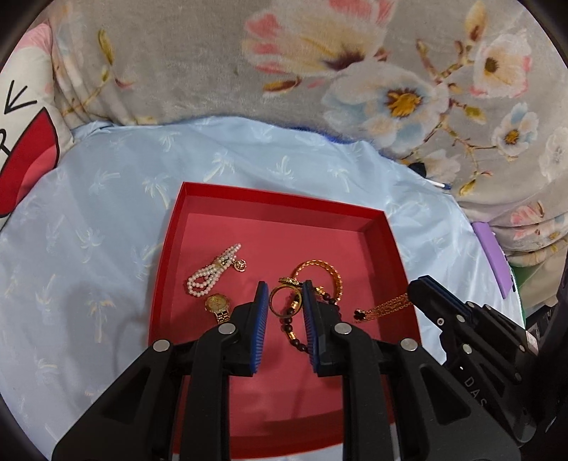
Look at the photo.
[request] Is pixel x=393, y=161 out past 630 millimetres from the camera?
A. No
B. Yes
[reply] A. No
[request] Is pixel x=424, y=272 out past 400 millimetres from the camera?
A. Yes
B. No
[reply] B. No
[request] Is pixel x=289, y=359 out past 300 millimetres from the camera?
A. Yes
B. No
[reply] B. No
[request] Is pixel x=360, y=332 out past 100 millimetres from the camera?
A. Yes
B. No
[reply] B. No
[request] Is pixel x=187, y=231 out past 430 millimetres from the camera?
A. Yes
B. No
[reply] B. No
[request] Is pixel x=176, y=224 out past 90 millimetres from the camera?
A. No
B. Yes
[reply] B. Yes
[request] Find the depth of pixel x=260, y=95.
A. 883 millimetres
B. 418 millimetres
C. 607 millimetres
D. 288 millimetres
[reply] D. 288 millimetres
